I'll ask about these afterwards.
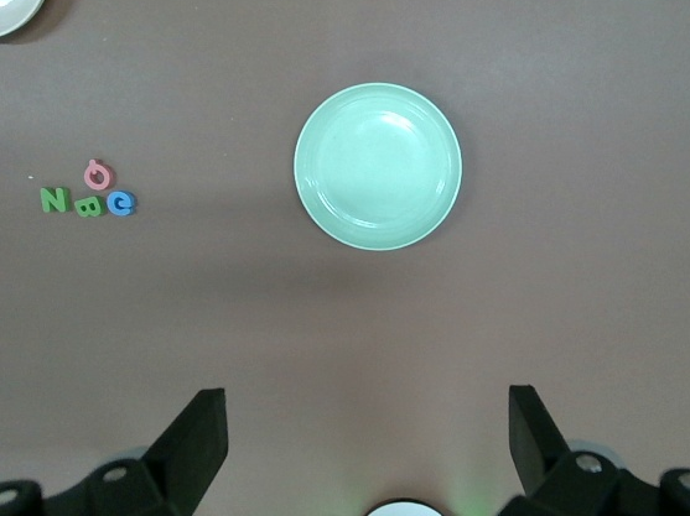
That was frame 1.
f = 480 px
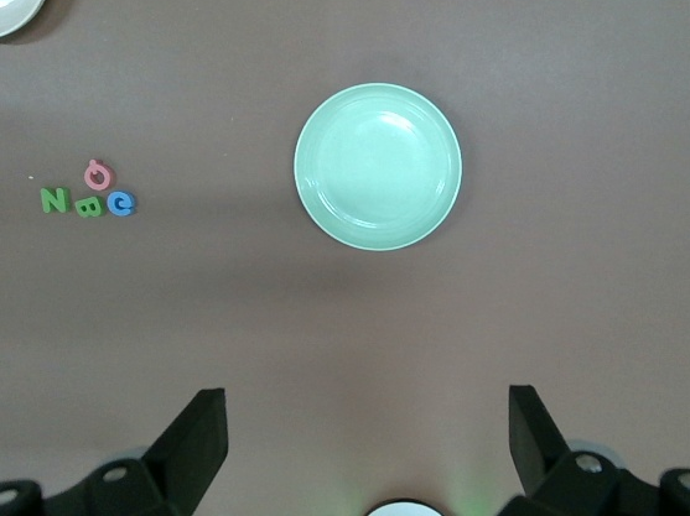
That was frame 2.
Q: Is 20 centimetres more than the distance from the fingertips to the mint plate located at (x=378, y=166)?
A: no
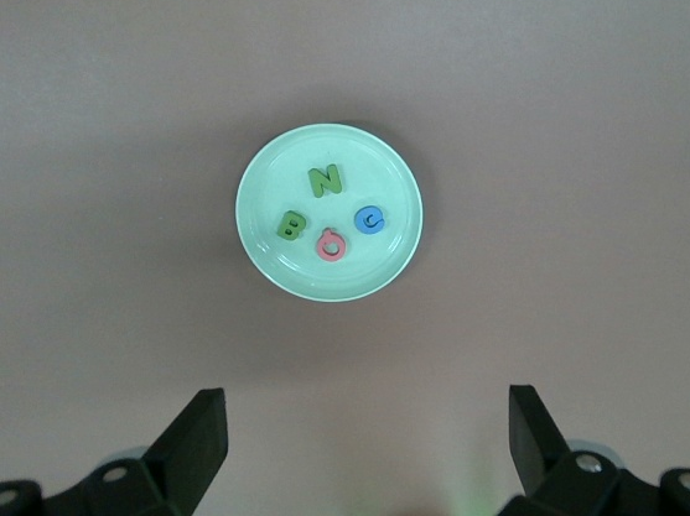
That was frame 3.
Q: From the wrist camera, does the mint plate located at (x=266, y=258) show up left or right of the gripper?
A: left
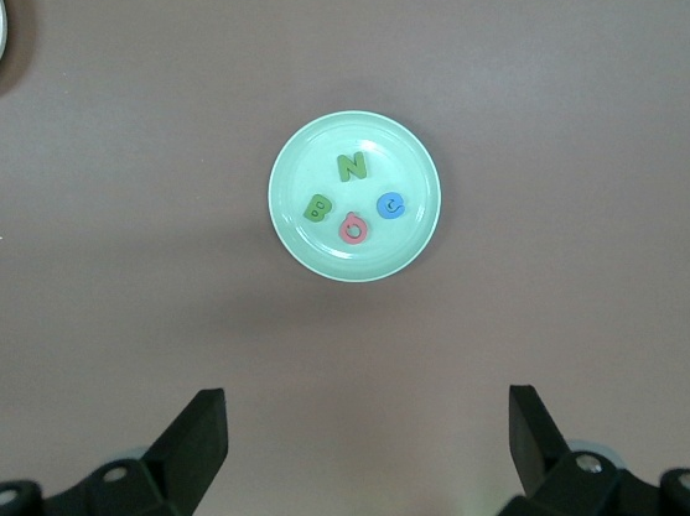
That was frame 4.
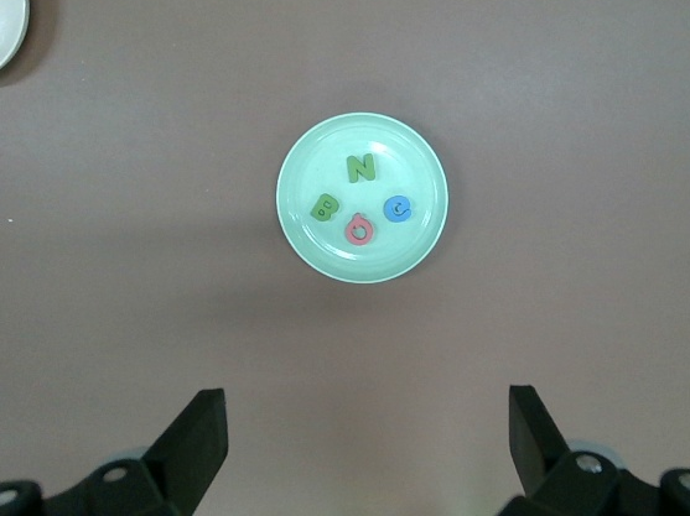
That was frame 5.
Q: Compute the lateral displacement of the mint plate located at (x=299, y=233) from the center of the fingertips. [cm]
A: 10.3 left
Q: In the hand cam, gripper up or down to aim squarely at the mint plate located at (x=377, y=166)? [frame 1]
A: up
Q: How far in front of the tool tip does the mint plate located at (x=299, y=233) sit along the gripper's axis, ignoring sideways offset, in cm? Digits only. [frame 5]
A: 40.6
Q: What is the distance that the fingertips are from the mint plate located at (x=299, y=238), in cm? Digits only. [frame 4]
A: 42.0
